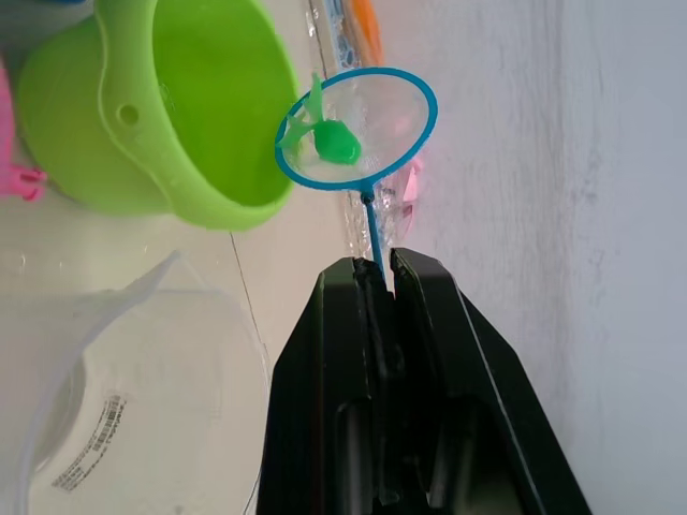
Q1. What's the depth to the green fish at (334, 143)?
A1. ~0.180 metres

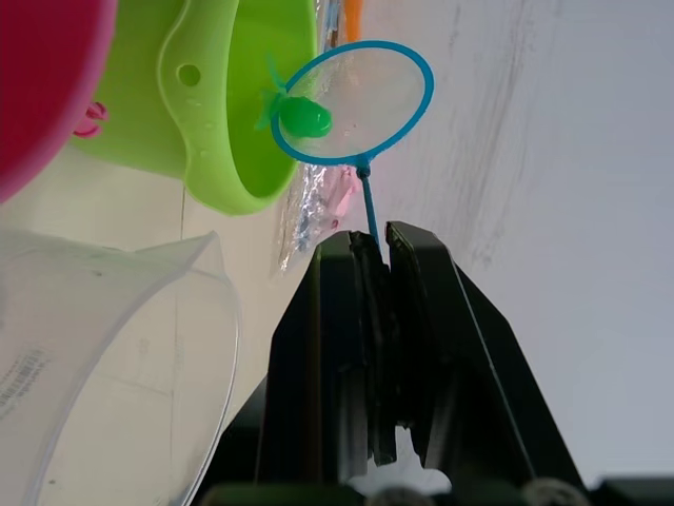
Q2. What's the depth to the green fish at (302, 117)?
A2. ~0.165 metres

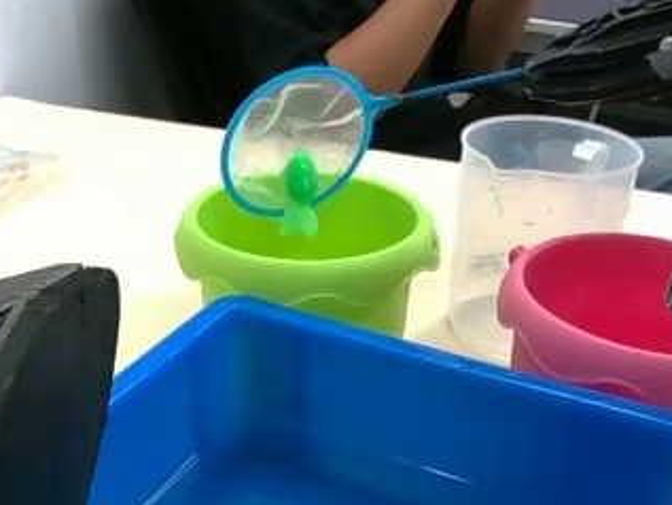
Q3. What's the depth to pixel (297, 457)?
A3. ~0.327 metres

